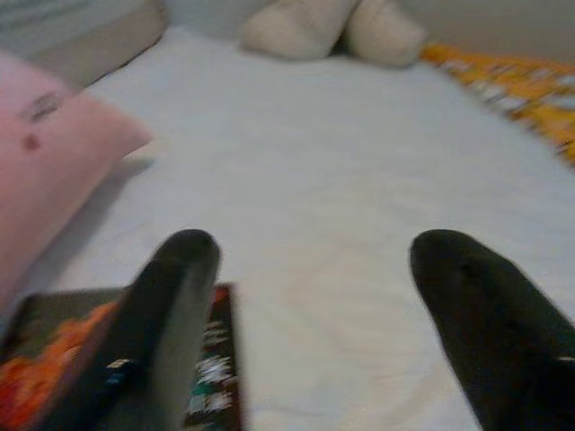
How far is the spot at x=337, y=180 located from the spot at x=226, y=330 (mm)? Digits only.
243

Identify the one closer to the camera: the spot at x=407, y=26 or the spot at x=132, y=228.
spot at x=132, y=228

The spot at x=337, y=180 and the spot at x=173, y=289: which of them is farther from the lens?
spot at x=337, y=180

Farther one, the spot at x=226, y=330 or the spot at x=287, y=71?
spot at x=287, y=71

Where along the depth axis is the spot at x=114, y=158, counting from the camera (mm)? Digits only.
354

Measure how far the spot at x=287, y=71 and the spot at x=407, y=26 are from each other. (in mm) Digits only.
355

